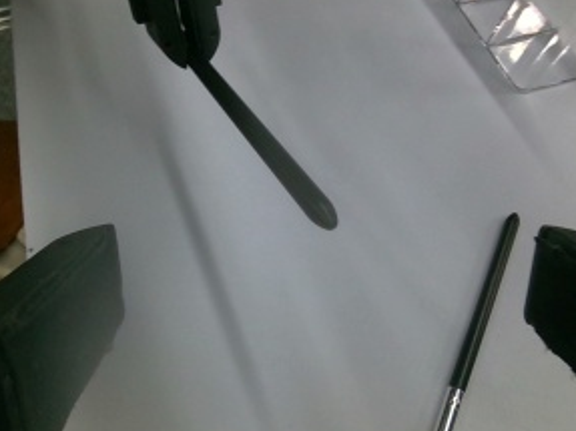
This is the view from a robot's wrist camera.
1. Any box in view?
yes
2. Distance of the held rod from the lens (mm)? No need to be exact. Don't use digits. (Use "NOT_FOUND" if it's out of view.)
one hundred thirty-three millimetres
